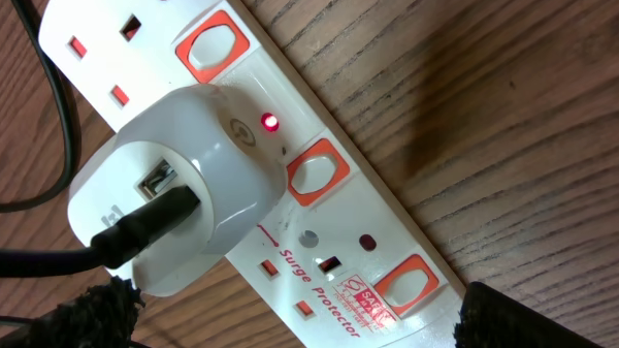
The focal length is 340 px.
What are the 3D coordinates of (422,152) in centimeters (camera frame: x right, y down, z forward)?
(4.4, -0.8, 13.2)

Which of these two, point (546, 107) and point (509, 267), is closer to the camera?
point (546, 107)

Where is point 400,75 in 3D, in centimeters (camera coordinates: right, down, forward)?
(3.4, -3.6, 12.4)

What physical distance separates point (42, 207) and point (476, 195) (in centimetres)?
22.7

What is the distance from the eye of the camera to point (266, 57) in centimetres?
11.3

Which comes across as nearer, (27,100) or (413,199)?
(413,199)

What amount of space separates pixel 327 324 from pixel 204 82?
105 millimetres

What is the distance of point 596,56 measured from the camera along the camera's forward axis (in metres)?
0.110

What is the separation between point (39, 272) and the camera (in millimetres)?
61

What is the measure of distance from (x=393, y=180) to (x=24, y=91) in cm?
18.6

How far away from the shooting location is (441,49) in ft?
0.389

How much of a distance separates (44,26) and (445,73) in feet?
0.487

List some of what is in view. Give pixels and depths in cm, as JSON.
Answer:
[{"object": "white adapter", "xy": [240, 182], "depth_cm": 9.0}, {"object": "orange-framed switch", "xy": [313, 175], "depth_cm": 11.7}, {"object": "small red light", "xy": [271, 122], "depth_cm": 11.4}]

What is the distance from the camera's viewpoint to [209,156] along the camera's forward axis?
87 millimetres

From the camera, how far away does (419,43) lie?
119 millimetres

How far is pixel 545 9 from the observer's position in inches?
4.28

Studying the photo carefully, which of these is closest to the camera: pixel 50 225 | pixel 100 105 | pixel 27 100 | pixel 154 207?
pixel 154 207

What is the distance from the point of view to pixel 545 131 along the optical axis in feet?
0.396
